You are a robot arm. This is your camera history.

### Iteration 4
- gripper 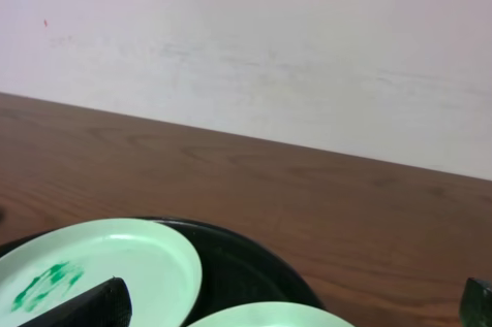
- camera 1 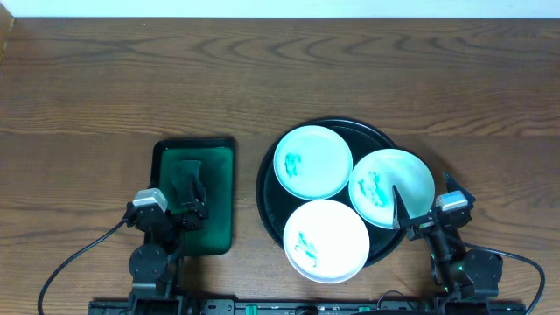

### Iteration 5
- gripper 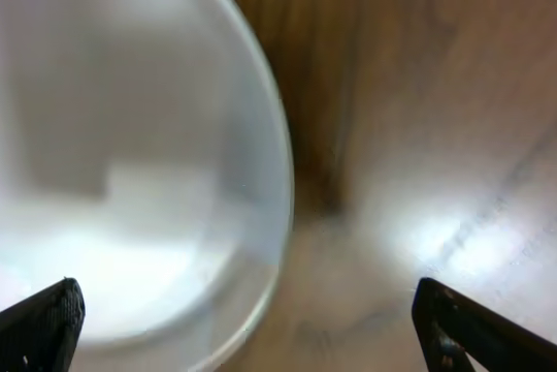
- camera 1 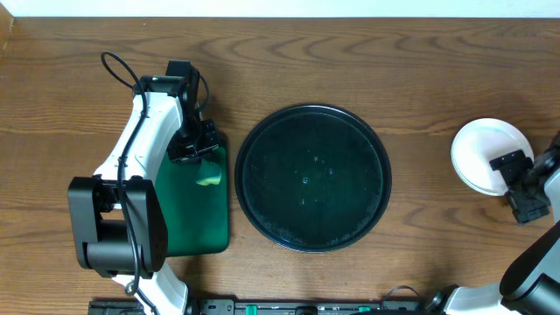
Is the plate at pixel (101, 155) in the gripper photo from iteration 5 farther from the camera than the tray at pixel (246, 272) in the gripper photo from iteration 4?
No

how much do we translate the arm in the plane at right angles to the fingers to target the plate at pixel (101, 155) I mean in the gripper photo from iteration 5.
Left: 56 millimeters / up: 27 millimeters

